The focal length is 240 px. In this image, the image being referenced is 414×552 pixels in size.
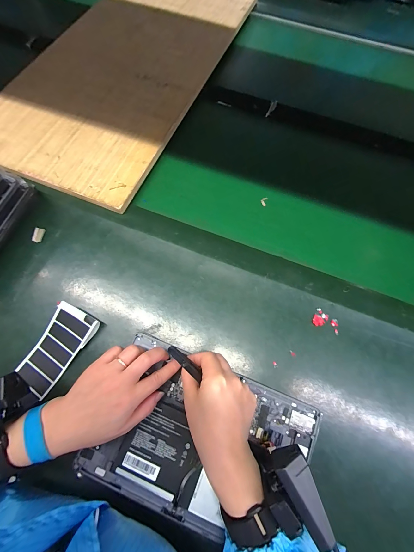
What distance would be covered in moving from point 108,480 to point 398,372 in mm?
396

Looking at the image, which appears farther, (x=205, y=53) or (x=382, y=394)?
(x=205, y=53)

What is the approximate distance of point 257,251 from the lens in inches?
14.82

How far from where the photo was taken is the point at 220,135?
1.603 ft

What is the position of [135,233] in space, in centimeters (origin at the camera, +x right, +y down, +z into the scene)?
(-11.4, -6.9, 38.2)

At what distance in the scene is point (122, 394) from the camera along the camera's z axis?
10.32 inches

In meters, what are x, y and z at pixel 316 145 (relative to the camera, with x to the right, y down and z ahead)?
(0.232, -0.276, 0.507)

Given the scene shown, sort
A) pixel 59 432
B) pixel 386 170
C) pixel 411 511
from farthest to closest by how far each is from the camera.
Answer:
pixel 386 170
pixel 411 511
pixel 59 432

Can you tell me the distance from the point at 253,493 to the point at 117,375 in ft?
0.573

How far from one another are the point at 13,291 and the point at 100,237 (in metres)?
0.148

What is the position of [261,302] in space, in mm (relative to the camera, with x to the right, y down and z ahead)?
(81, 39, 353)

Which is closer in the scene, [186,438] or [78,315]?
[186,438]

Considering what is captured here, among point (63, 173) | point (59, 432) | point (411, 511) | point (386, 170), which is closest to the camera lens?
point (59, 432)

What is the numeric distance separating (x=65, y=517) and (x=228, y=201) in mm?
426

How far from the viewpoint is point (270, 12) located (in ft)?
2.092

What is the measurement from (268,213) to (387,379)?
299mm

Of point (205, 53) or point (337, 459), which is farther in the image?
point (205, 53)

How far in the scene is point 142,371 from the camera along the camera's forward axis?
275mm

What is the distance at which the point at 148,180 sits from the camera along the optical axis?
42.8 cm

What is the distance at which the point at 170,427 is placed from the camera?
0.291 meters

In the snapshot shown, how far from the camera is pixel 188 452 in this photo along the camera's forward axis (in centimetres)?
28.2

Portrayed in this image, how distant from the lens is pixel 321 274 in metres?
0.366

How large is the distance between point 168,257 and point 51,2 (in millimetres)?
875
